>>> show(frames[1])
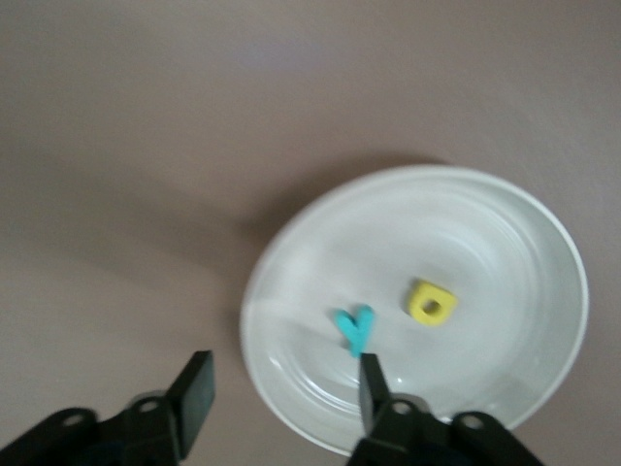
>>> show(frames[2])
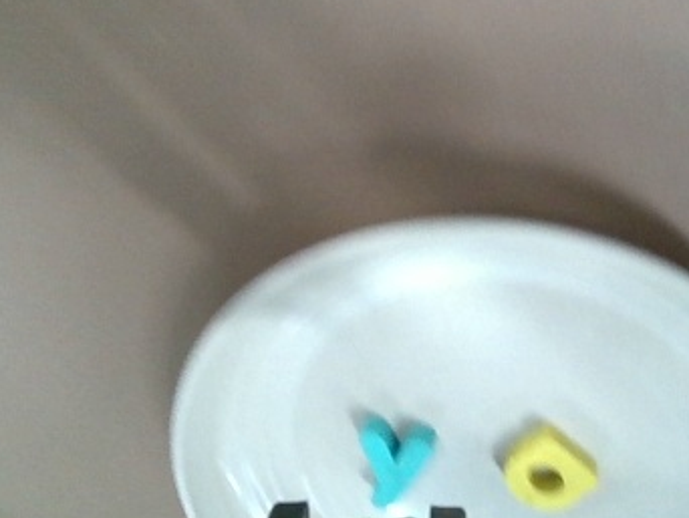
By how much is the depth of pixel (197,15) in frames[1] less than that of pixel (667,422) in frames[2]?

3 cm.

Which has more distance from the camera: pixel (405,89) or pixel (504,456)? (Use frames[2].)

Pixel (504,456).

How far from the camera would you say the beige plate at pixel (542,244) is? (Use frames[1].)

Approx. 21 cm.

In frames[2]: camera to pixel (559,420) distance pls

Approx. 23 cm.

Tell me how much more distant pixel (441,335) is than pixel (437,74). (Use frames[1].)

Approx. 5 cm.

